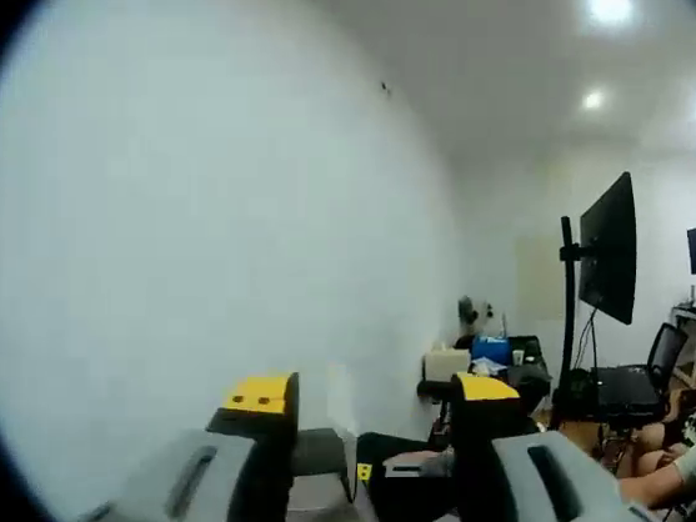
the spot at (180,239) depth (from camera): 40 centimeters
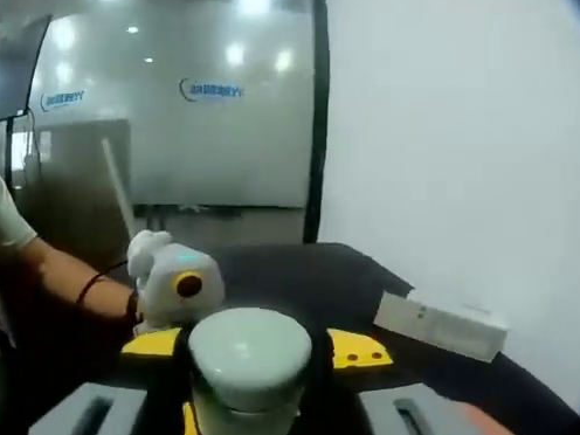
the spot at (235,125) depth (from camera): 87 centimeters
